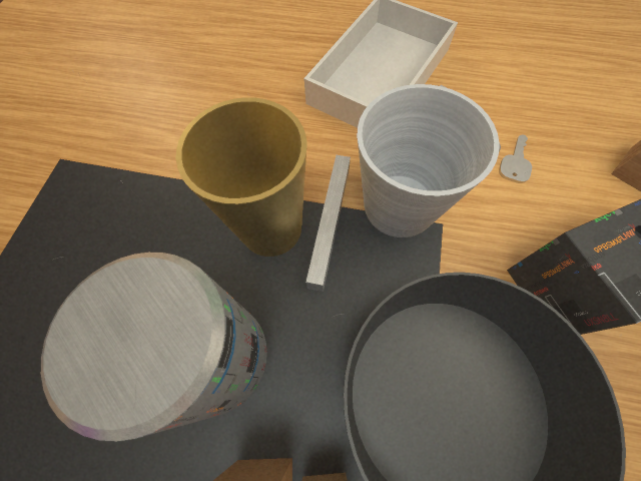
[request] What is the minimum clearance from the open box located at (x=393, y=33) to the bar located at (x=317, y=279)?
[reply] ~5 cm
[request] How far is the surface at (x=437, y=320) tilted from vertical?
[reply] ~90°
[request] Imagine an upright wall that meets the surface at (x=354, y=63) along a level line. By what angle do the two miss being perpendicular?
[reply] ~0°
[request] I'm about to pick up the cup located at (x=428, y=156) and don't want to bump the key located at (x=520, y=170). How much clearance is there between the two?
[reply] ~6 cm
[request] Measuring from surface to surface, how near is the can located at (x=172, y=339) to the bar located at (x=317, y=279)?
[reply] ~4 cm
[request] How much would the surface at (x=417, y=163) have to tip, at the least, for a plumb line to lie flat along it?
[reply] ~9°
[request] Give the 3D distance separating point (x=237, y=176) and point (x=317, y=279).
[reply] ~9 cm
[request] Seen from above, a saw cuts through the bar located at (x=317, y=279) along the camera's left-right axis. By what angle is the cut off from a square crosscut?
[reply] ~15°
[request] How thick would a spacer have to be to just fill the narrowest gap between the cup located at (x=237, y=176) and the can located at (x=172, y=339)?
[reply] ~3 cm
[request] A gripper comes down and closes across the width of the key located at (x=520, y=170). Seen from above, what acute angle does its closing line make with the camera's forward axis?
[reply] ~67°
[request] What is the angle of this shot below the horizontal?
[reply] ~67°
